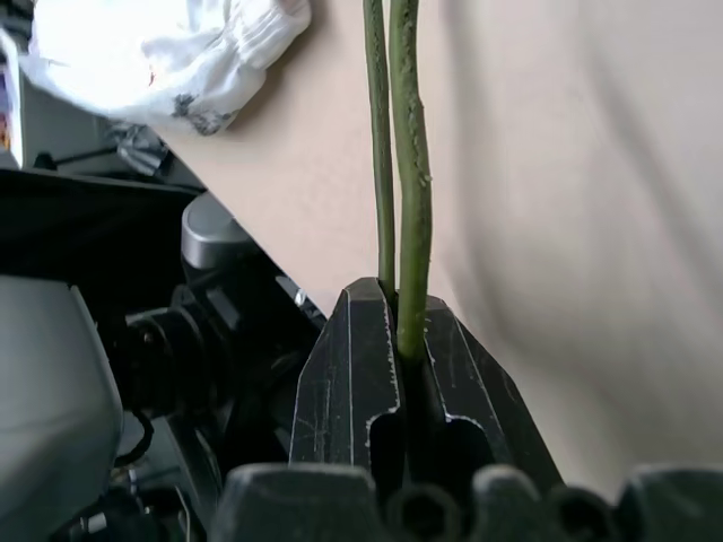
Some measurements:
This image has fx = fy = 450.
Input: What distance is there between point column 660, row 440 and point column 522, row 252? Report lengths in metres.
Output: Around 0.056 metres.
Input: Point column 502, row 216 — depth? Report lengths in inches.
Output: Around 4.9 inches.
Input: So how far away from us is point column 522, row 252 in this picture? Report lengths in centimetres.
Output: Around 12.3 centimetres.
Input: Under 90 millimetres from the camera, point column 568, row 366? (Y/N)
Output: N.
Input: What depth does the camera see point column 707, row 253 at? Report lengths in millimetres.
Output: Around 98 millimetres.
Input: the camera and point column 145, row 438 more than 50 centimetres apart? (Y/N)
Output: N.
